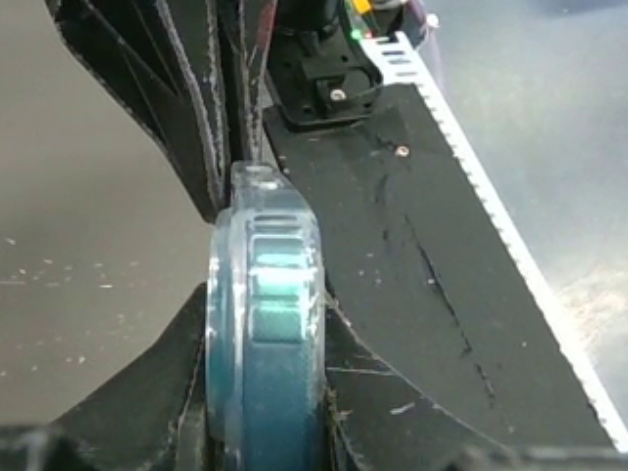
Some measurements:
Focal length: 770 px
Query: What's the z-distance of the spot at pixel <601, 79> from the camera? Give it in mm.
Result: It's about 576mm away.
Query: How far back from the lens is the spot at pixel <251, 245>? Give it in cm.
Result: Roughly 8.9cm.
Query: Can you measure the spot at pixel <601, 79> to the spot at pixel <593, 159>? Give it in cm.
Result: ~8.6cm
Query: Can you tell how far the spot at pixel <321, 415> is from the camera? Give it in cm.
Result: Estimated at 8.8cm.
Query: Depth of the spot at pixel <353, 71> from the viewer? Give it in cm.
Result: Depth: 49.9cm.
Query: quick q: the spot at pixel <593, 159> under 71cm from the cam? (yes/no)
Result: Yes
